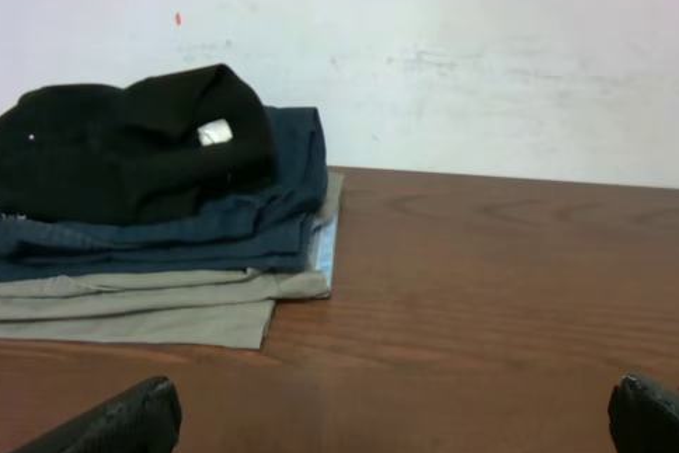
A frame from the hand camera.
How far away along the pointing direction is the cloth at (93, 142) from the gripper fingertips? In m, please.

~0.301 meters

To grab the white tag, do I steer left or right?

left

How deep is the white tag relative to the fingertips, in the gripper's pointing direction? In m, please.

~0.348 meters

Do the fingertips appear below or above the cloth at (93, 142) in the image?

below

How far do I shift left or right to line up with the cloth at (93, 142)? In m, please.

left: 0.253 meters

